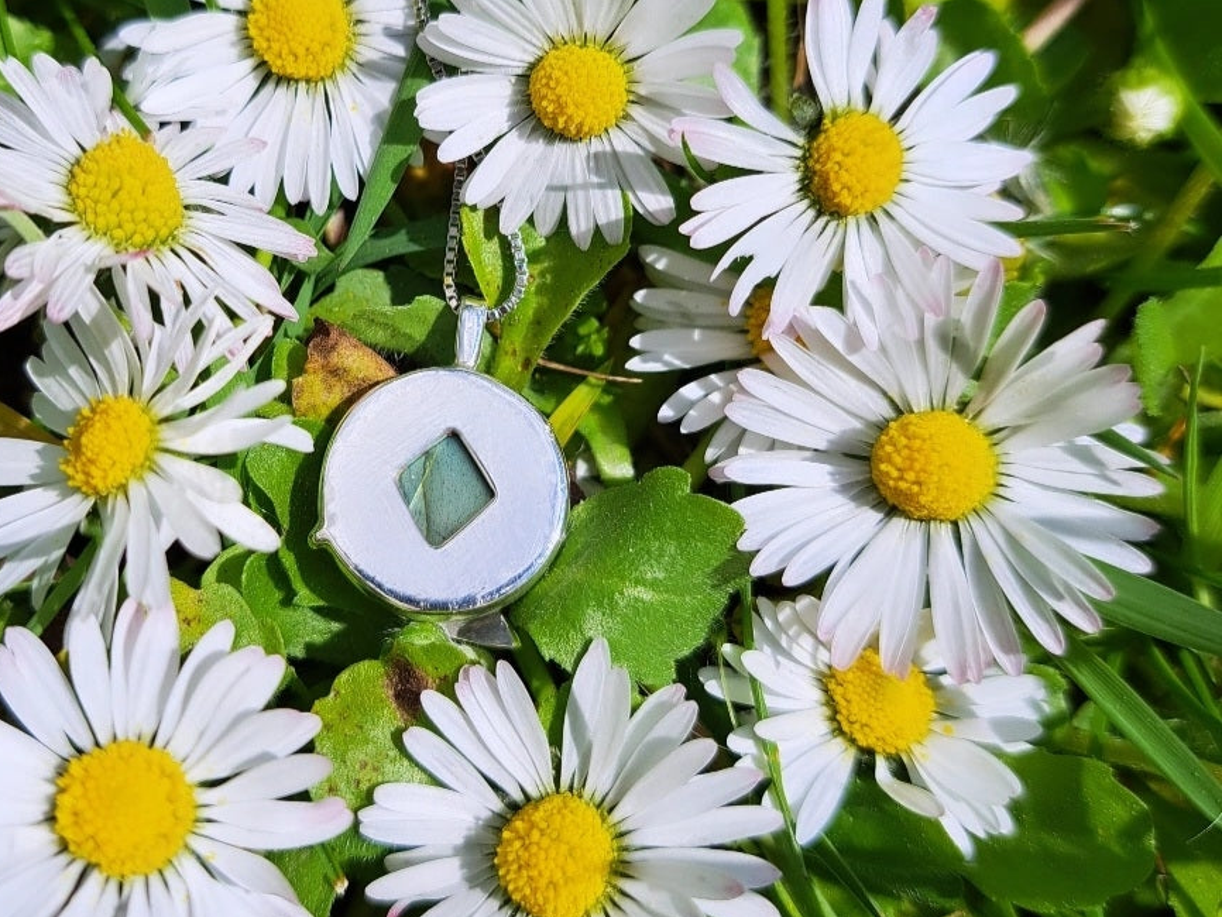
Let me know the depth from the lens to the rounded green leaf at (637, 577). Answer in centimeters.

I'd say 11.6 centimeters.

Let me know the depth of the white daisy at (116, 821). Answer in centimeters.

Close to 10.4 centimeters.

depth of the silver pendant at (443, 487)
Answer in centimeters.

Looks like 11.6 centimeters.

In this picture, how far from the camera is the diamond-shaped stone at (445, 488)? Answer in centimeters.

Roughly 11.6 centimeters from the viewpoint.

